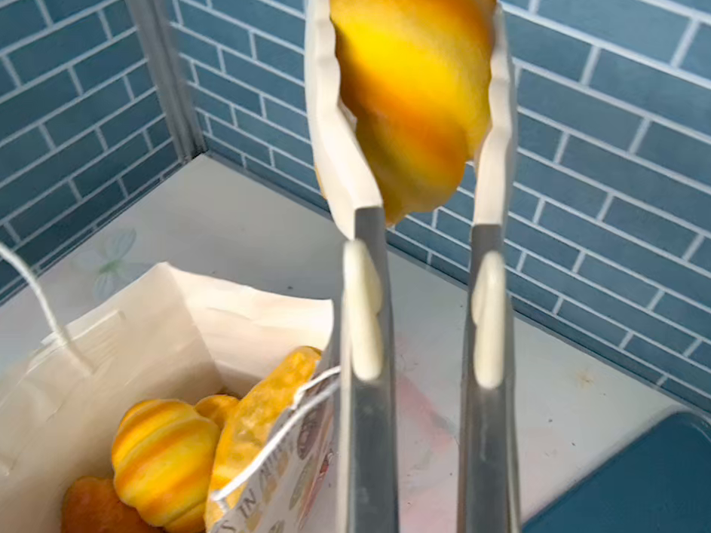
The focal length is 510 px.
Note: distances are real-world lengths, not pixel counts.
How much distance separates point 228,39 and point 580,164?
47.9 cm

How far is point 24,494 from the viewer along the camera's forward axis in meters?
0.329

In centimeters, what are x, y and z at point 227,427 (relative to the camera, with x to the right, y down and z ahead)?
(-8.3, 10.3, 35.2)

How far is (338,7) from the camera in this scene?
13.9 cm

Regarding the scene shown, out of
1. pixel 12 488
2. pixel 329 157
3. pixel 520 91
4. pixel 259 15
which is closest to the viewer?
pixel 329 157

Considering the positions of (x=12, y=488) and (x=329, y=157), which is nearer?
(x=329, y=157)

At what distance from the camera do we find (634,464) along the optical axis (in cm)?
52.3

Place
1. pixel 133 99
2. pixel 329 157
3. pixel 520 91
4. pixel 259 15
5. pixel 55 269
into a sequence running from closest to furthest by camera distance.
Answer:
pixel 329 157
pixel 520 91
pixel 259 15
pixel 55 269
pixel 133 99

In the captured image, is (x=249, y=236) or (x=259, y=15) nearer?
(x=259, y=15)

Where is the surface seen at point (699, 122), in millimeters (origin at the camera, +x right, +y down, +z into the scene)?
(294, -115, 408)

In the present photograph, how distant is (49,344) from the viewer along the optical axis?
0.322 meters

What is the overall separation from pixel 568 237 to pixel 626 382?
19.4cm

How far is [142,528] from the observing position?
1.128 ft

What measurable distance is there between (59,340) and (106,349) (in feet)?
0.097

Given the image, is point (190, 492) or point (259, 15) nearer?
point (190, 492)

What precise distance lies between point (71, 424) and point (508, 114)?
1.094 ft

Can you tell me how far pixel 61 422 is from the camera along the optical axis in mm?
339

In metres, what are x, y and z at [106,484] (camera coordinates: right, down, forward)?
(-0.164, 0.139, 0.360)

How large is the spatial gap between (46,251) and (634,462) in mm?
811

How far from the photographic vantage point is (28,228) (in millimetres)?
745

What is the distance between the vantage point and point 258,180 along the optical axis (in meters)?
0.851

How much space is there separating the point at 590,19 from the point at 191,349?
1.341ft

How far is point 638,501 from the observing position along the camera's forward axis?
49.7 centimetres
